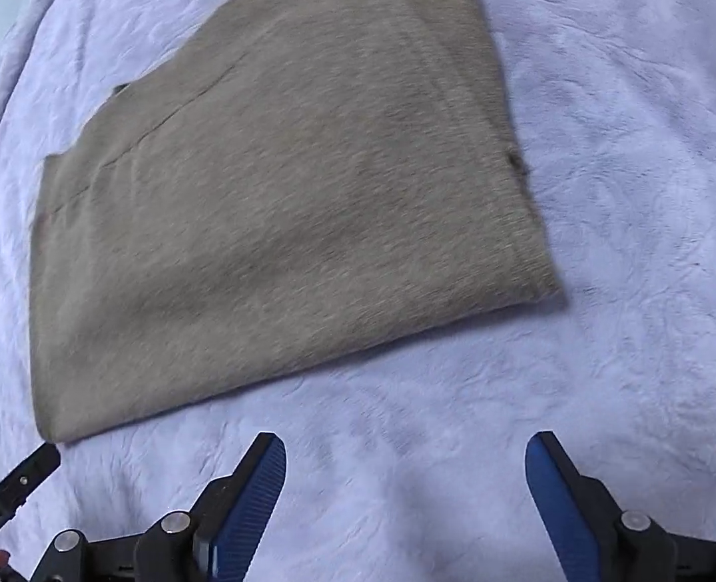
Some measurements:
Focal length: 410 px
How far off is the wide bare bedspread at <714, 213> from whoever took this picture? Use a full sentence. Looking through the camera, the wide bare bedspread at <714, 213> is about 112 mm away.
How long would a straight line from the sweater at <281, 199> to the wide bare bedspread at <714, 213> be? Use a full sentence. Measured point to point, the sweater at <281, 199> and the wide bare bedspread at <714, 213> are 182 mm apart.
distance from camera to the surface at <644, 304>? Use a full sentence. Along the camera's viewing axis, the surface at <644, 304> is 120 mm out.
In this image, which is closer: the surface at <263, 47> or the surface at <582, 402>? Use a full sentence. Of the surface at <263, 47> and the surface at <582, 402>, the lower depth value goes to the surface at <582, 402>.
Ranking the sweater at <281, 199> and the surface at <584, 204> by distance from the camera, which comes out farther? Use a full sentence. Of the sweater at <281, 199> and the surface at <584, 204>, the one with the larger depth is the sweater at <281, 199>.
Of the surface at <649, 90> and the surface at <188, 338>, which has the smaller depth? Use a full sentence. For the surface at <649, 90> versus the surface at <188, 338>, closer to the camera is the surface at <649, 90>.
